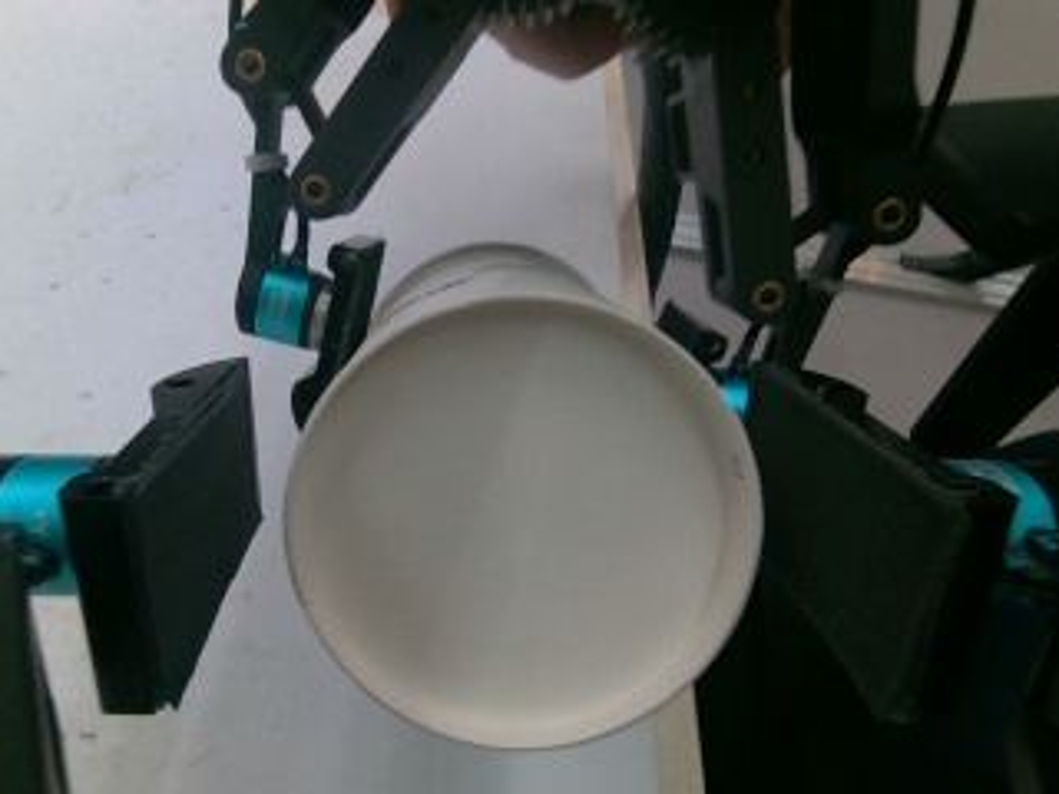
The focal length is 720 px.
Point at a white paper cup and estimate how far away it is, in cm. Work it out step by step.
Position in the image: (524, 487)
Endpoints: (332, 389), (720, 648)
Size in the image = √((720 - 332)² + (648 - 389)²) = 467 px
Physical size ≈ 5.2 cm
Distance from the camera = focal length · physical size / size in the image = 720 · 5.2 / 467 = 8.0 cm
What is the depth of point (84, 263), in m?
0.28
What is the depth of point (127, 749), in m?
0.19
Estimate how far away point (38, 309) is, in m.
0.27
